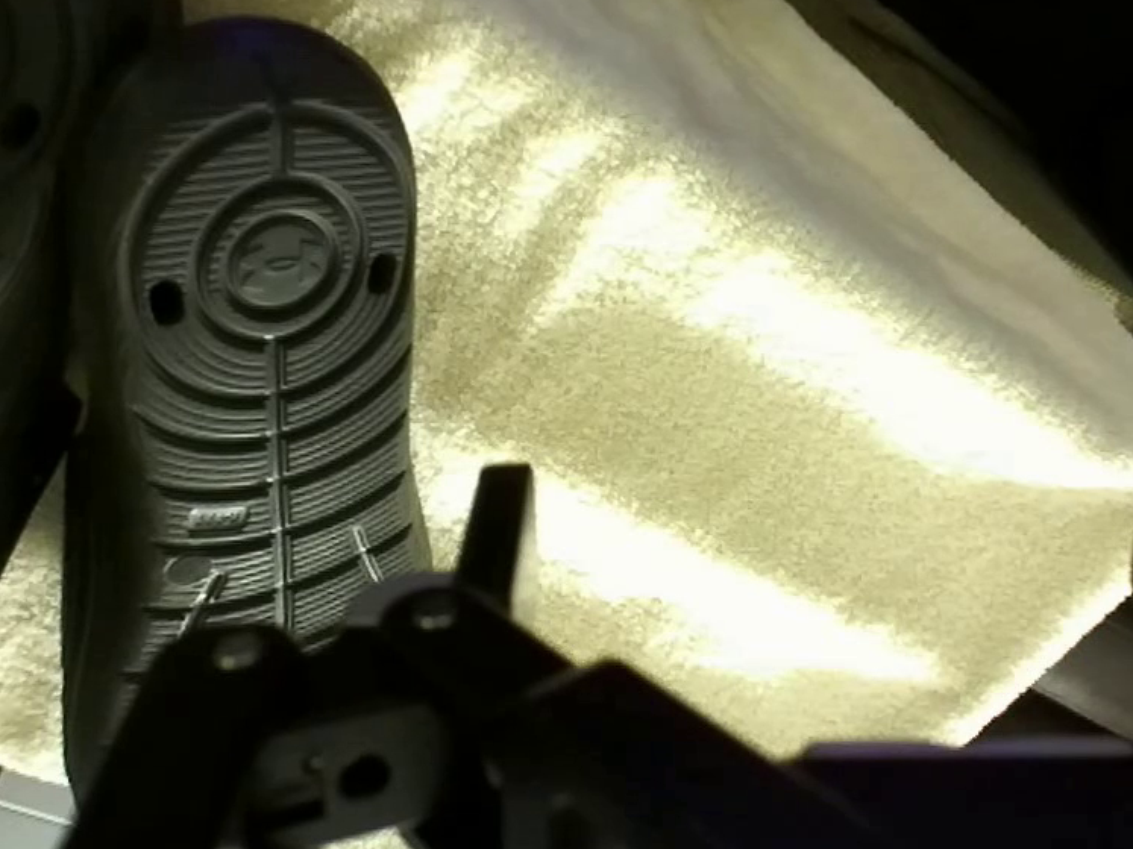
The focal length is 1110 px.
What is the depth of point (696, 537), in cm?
41.0
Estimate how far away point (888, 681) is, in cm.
45.3
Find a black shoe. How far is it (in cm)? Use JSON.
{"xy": [244, 516], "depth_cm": 30.4}
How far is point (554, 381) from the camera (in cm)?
37.1
